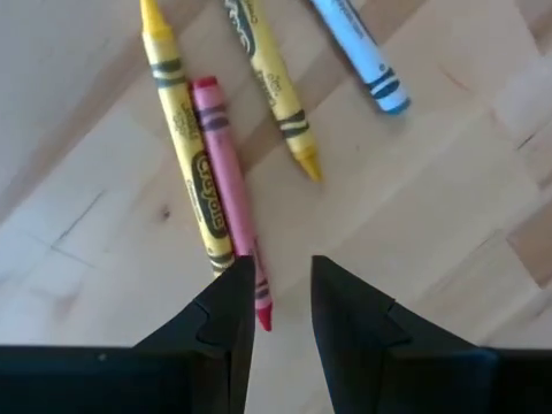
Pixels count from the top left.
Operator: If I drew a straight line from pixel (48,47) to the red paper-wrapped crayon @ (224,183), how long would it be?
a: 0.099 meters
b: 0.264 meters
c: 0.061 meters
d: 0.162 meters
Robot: c
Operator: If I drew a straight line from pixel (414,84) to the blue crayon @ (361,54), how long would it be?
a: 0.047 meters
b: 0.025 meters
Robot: b
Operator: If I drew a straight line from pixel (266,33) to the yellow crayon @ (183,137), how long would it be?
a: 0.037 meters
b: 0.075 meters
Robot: a
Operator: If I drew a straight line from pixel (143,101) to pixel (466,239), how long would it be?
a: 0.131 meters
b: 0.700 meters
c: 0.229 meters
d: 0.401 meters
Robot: a
